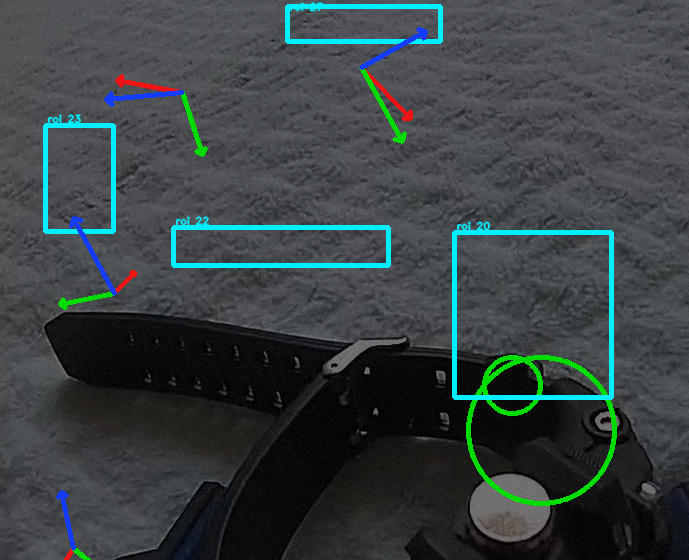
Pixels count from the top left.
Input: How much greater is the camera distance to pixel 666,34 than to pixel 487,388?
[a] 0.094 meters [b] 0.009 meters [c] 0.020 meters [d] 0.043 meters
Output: [a] 0.094 meters
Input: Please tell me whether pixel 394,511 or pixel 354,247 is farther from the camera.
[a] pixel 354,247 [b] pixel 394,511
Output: [a] pixel 354,247
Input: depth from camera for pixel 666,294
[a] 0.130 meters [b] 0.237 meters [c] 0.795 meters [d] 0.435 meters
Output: [a] 0.130 meters
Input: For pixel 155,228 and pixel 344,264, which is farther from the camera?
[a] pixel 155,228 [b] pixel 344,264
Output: [a] pixel 155,228
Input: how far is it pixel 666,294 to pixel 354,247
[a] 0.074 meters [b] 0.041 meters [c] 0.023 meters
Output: [a] 0.074 meters
